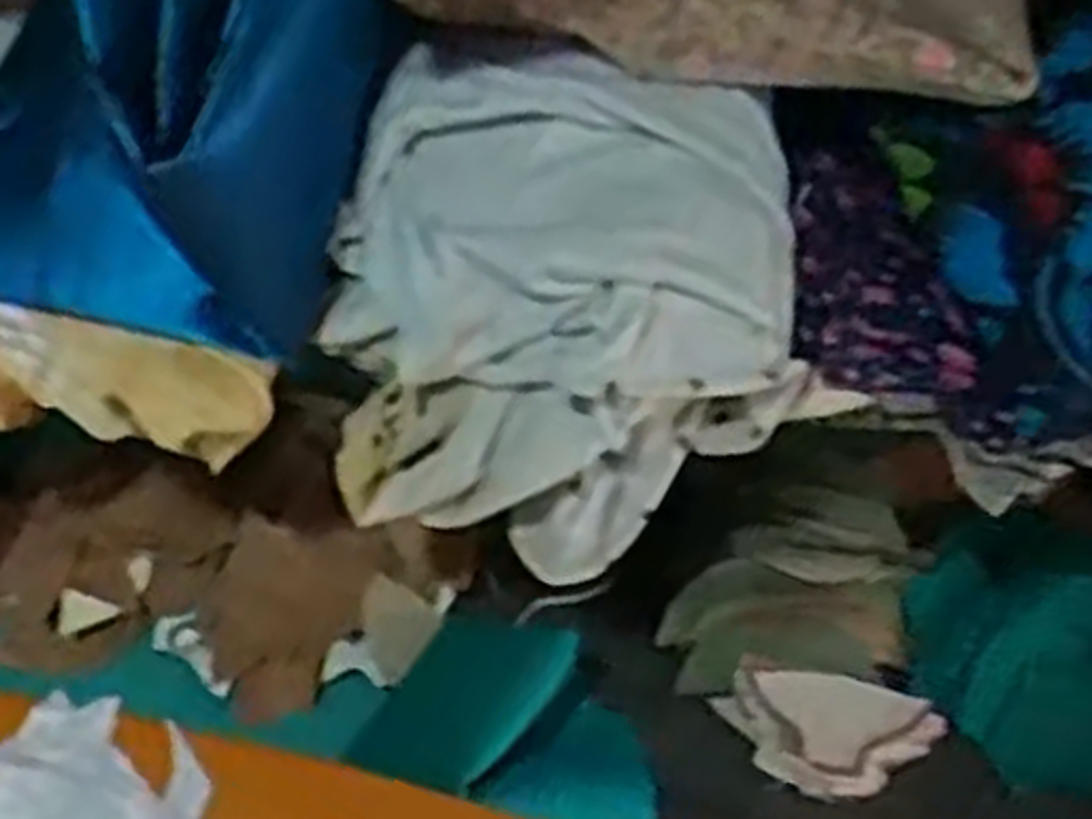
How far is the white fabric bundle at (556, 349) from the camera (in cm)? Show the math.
Endpoints: (560, 47), (560, 589)
Physical span ~ 23.0 cm
Span in the image = 589 - 47 = 542 px
Focal length ~ 1420 px
Depth = focal length * physical span / span in the image = 1420 * 23.0 / 542 = 60.3 cm
